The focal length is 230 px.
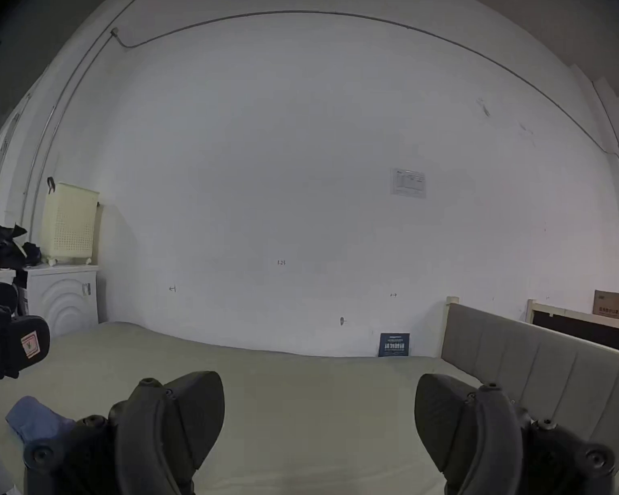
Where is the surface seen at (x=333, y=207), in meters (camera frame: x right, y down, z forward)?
(0.123, -0.211, 1.188)

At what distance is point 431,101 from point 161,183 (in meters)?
1.831

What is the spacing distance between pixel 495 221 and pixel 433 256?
0.565 m

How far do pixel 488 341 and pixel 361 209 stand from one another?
2.883 feet

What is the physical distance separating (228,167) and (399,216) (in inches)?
38.73

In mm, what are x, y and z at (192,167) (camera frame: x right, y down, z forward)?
(-693, -488, 1217)

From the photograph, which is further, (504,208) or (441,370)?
(504,208)

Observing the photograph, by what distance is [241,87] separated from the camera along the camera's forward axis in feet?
4.104

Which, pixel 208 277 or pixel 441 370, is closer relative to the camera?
pixel 441 370

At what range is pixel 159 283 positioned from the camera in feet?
3.839

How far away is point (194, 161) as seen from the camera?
4.000ft

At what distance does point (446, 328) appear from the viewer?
3.371 ft

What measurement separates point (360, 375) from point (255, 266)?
0.734m

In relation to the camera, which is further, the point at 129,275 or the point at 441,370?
the point at 129,275

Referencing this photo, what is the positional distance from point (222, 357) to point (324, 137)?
1259mm

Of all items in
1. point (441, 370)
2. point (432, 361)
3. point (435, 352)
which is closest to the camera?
point (441, 370)

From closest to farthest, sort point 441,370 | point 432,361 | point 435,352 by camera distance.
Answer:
point 441,370, point 432,361, point 435,352

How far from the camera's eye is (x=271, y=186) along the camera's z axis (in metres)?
1.199

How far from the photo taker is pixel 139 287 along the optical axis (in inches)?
46.10

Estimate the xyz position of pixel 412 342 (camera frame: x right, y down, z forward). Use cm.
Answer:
(57.6, 52.4, 112.2)

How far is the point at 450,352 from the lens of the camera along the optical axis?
92.2 cm

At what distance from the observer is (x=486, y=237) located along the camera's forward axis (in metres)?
1.167

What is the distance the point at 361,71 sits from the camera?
1251 mm
